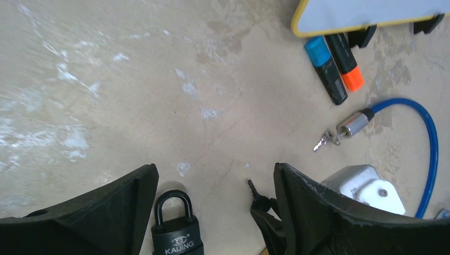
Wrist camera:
Looking from the camera, should the label 'the black KAIJING padlock is on the right of the silver cylinder near (x=355, y=122)' be rejected?
Answer: yes
Told to pick the object farther right in the photo, which should the robot choose: the black KAIJING padlock or the silver cylinder near (x=355, y=122)?
Answer: the silver cylinder
